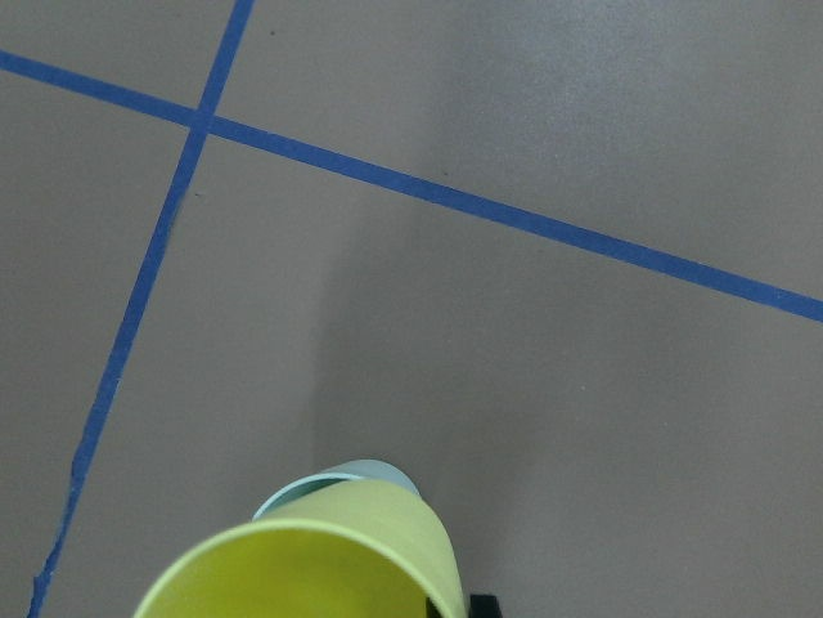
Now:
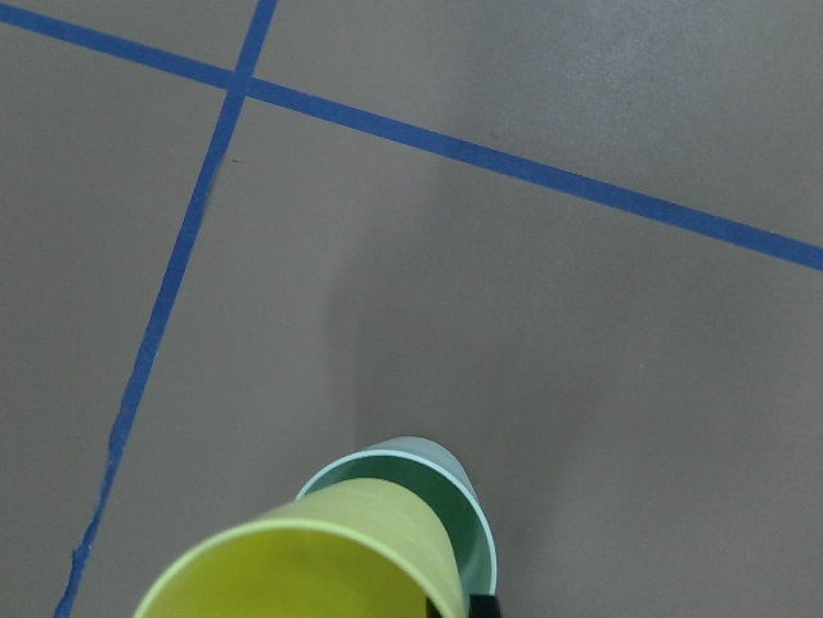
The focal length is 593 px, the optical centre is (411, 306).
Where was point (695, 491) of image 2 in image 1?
[634, 506]
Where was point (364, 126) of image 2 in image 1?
[322, 163]
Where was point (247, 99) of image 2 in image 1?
[209, 136]
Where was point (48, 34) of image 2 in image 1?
[14, 71]
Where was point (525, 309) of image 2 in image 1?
[474, 336]
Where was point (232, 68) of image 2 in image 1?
[194, 107]
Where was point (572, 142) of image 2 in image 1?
[517, 179]
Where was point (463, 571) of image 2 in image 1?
hidden
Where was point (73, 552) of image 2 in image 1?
[35, 579]
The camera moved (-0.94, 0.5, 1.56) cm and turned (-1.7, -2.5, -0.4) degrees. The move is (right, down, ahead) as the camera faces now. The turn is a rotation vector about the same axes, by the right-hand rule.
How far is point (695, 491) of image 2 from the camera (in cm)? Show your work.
In image 1: (634, 506)
Lens distortion: small
Without the rotation = (634, 506) rotated by (1.7, 2.5, 0.4) degrees = (660, 492)
Disparity in x = 660 - 695 = -35 px
Pixels from centre = 660 - 411 = 249 px
Depth = (focal length * move right - pixels from centre * move ahead) / disparity = (593 * (-0.94) - 249 * 1.56) / (-35) = (-557.42 - 388.44) / (-35) = -945.86 / (-35) = 27.0 cm
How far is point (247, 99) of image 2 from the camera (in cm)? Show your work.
In image 1: (209, 136)
Lens distortion: small
Without the rotation = (209, 136) rotated by (1.7, 2.5, 0.4) degrees = (237, 118)
Disparity in y = 118 - 99 = 19 px
Pixels from centre = 118 - 306 = -188 px
Depth = (focal length * move down - pixels from centre * move ahead) / disparity = (593 * 0.5 - (-188) * 1.56) / 19 = (296.5 - (-293.28)) / 19 = 589.78 / 19 = 31.0 cm
